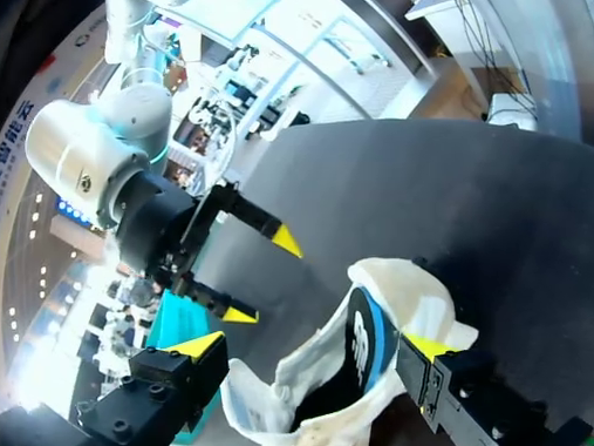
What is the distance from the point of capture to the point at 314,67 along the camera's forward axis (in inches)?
51.46

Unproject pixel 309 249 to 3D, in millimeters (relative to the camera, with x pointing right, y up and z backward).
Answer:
(22, -44, -415)

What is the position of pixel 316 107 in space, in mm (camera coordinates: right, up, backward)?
(246, 1557, -3078)

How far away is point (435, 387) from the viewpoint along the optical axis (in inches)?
2.31

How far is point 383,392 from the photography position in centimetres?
11.7

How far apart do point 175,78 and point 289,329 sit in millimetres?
6938

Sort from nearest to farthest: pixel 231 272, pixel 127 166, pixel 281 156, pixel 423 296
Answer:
pixel 423 296 → pixel 127 166 → pixel 231 272 → pixel 281 156

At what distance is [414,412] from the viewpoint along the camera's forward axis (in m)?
0.16

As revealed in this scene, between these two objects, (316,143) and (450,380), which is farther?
(316,143)

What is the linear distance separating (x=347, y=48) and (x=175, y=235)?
3327 millimetres

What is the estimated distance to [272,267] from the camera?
1.605ft

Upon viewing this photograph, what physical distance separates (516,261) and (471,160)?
13.7 cm

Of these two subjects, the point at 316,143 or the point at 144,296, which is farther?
the point at 144,296

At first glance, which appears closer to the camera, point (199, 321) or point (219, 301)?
point (219, 301)

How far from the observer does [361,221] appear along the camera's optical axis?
34.5cm

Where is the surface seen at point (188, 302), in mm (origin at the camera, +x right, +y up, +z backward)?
(-339, -236, -684)

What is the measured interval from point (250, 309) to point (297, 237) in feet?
0.70

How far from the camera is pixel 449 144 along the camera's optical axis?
272 mm

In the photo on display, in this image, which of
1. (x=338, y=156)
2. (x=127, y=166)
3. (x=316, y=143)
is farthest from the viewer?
(x=316, y=143)

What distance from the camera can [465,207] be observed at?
22.1cm

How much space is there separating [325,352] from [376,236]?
0.17m

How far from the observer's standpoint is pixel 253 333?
0.43m

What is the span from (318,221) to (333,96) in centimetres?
289.9
